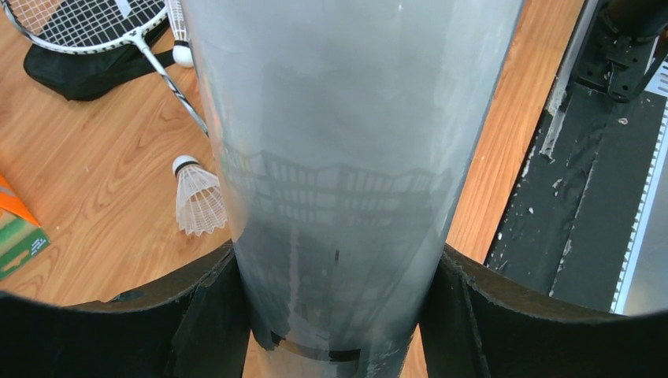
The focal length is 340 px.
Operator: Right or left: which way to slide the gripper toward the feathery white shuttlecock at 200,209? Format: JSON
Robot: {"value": "left"}
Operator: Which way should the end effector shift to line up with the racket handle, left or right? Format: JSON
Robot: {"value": "left"}
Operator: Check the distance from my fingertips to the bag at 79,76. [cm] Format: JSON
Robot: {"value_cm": 37.9}
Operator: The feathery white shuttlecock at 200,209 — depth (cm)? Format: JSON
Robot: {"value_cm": 31.2}
